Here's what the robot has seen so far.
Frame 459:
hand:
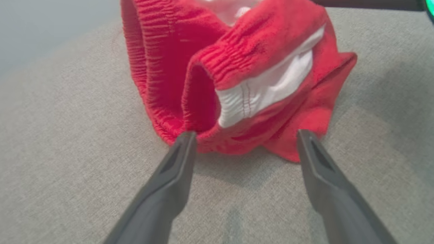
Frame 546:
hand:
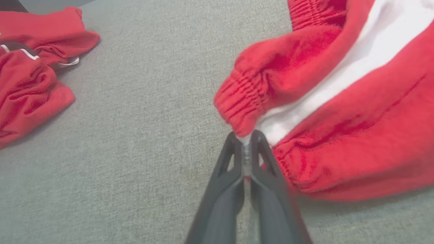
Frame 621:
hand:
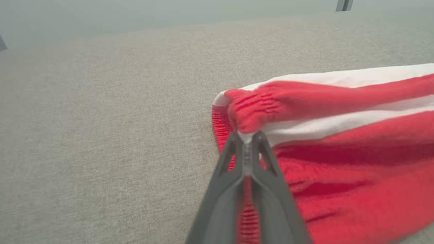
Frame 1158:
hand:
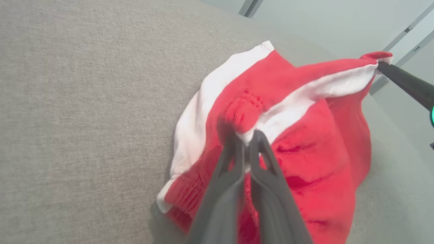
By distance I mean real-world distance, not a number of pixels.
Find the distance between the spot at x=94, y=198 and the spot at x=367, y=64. 28.2 cm
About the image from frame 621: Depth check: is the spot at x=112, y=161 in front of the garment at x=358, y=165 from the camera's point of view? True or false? false
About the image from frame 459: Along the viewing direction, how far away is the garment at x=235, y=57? 11.0 cm
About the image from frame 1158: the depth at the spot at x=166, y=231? 15.3 cm
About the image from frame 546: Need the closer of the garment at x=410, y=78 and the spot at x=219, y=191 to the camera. the spot at x=219, y=191
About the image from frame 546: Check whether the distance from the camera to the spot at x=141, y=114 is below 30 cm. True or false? true
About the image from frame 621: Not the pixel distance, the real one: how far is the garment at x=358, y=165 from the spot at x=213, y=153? 10.8 cm
